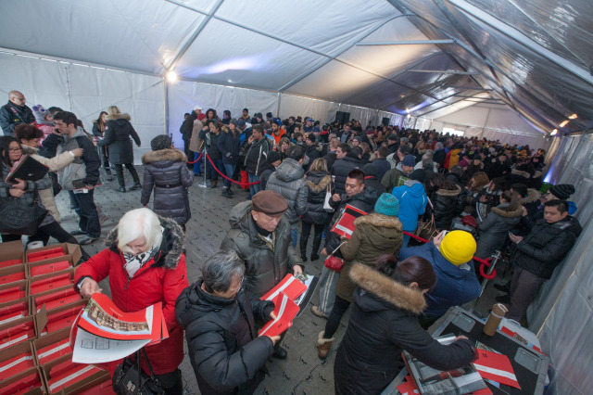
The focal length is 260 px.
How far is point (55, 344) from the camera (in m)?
1.762
